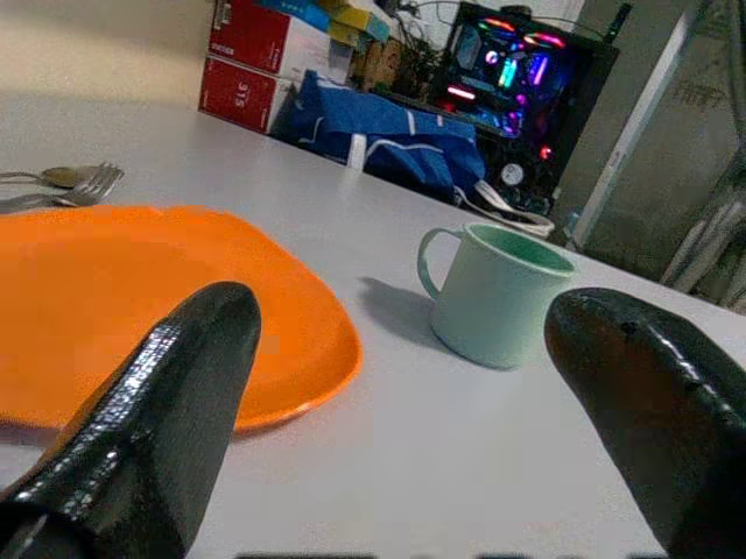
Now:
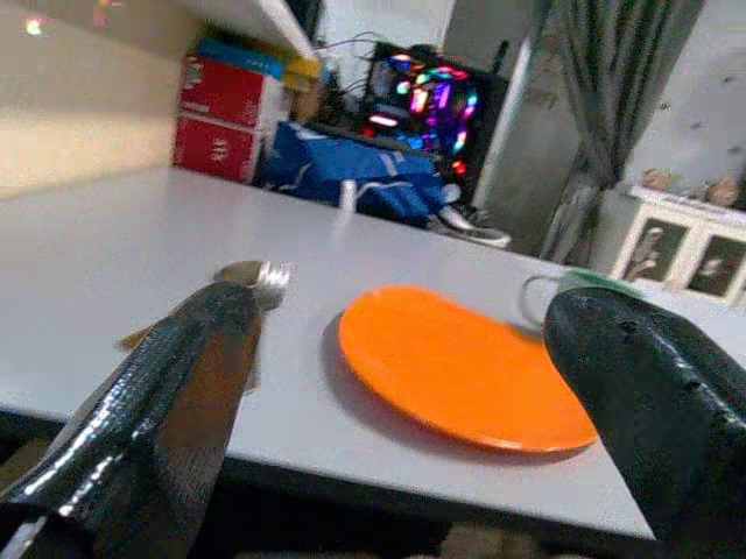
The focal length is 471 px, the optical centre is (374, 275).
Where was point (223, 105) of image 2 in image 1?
[247, 47]
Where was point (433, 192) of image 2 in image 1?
[467, 161]
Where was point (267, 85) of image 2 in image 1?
[297, 30]
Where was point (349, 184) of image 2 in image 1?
[357, 138]
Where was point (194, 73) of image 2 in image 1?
[223, 14]
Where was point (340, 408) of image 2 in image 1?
out of view
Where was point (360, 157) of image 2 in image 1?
[379, 112]
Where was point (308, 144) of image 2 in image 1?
[324, 94]
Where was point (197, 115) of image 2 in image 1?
[223, 58]
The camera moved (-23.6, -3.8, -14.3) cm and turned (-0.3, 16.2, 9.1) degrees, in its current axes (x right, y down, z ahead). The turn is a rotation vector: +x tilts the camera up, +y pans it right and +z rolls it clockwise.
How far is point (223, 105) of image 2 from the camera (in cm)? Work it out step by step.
Same point in image 1: (247, 47)
Lens distortion: small
Without the rotation = (247, 47) rotated by (0.3, -16.2, -9.1) degrees = (45, 49)
Shift in x = 45 - 223 = -178 px
Pixels from centre = 45 - 374 = -329 px
Depth = (focal length · move right - pixels from centre · move ahead) / shift = (471 · (-23.6) - (-329) · (-14.3)) / (-178) = (-11115.6 - 4704.7) / (-178) = -15820.3 / (-178) = 88.9 cm
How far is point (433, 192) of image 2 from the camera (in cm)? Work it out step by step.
Same point in image 1: (467, 161)
Lens distortion: small
Without the rotation = (467, 161) rotated by (0.3, -16.2, -9.1) degrees = (314, 157)
Shift in x = 314 - 433 = -119 px
Pixels from centre = 314 - 374 = -60 px
Depth = (focal length · move right - pixels from centre · move ahead) / shift = (471 · (-23.6) - (-60) · (-14.3)) / (-119) = (-11115.6 - 858) / (-119) = -11973.6 / (-119) = 100.6 cm
